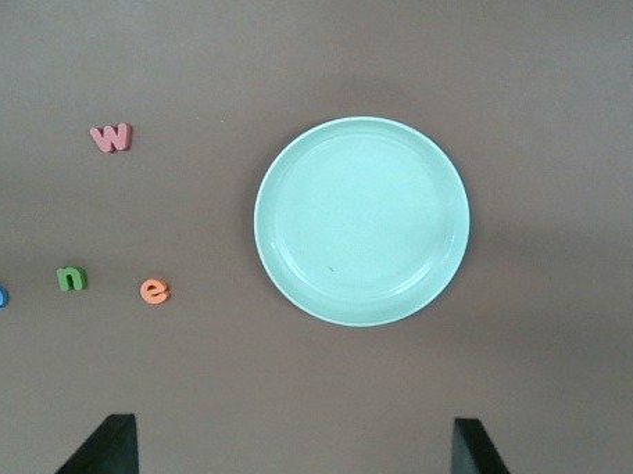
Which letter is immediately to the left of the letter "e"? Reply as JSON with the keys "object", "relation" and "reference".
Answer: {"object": "letter n", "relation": "left of", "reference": "letter e"}
What depth does the camera see the green plate seen at <360, 218> at? Round it. Tell me briefly.
Answer: Roughly 51cm.
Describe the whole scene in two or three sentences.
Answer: An empty, round, pale turquoise plate sits on a plain grey-brown surface. To its left are small coloured letters, including a "w", an "n" and an "e", with a blue piece partly cut off at the left edge. Two dark gripper fingers show at the bottom of the view.
i need the depth for the spot at <571, 334>
Round it. Tell me briefly.
Answer: Maybe 54cm.
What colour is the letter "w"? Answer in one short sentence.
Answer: The letter "w" is pink.
